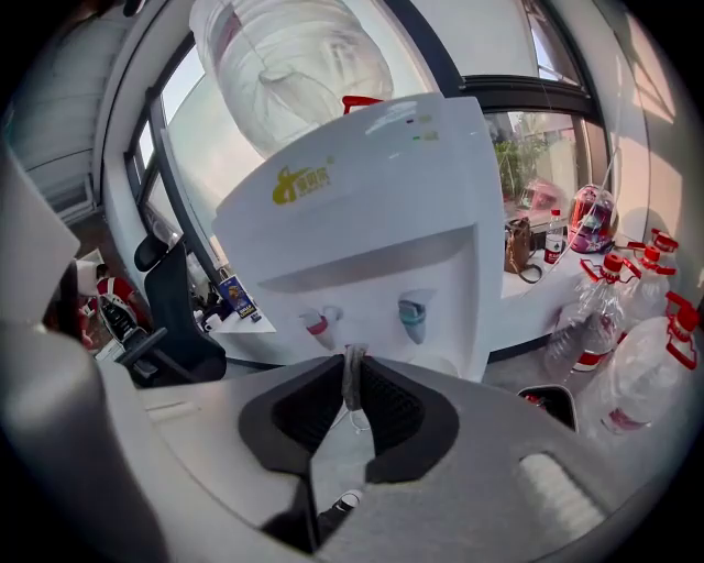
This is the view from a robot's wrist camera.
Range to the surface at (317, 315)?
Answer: About 7.4 inches
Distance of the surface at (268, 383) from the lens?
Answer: About 2.4 inches
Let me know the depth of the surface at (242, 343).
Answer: About 37.6 inches
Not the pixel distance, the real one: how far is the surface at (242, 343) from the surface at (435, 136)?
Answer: About 50.5 inches
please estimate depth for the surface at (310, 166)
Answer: About 4.3 inches
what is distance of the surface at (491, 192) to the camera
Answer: About 3.6 inches
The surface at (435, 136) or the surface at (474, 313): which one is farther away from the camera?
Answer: The surface at (474, 313)
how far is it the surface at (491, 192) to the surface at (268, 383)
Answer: About 7.0 inches
